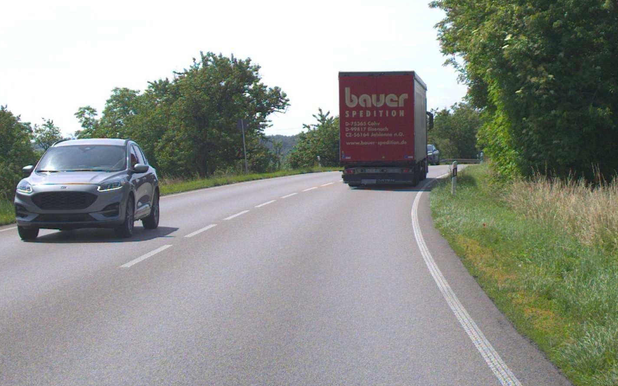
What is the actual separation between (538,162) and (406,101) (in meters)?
14.3

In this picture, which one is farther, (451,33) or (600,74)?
(451,33)

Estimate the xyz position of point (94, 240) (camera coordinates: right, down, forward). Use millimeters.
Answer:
(-3341, 735, 23138)

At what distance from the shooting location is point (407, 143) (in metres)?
48.9

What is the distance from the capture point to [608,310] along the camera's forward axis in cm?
1304

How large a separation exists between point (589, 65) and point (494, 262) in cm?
1728

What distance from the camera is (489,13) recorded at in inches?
1505

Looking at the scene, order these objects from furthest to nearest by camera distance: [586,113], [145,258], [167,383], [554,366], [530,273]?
[586,113]
[145,258]
[530,273]
[554,366]
[167,383]

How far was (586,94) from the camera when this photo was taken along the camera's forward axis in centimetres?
3412

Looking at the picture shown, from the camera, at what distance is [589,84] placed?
3463 cm

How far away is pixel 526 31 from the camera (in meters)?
35.2

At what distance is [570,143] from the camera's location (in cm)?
3406

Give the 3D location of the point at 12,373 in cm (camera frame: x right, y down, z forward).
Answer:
(-195, 118, 980)

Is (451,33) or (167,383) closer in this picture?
(167,383)

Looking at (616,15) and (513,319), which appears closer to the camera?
(513,319)

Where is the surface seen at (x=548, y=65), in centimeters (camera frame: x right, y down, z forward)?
(555, -295, 3440)

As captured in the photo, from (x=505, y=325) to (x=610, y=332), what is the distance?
72.1 inches

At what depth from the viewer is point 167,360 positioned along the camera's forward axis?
1043cm

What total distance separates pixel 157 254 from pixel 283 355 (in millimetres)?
9679

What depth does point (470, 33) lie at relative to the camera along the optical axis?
39166mm

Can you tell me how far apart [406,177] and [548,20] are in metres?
15.4

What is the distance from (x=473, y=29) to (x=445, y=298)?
28667mm

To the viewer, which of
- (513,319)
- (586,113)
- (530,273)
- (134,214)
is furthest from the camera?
(586,113)
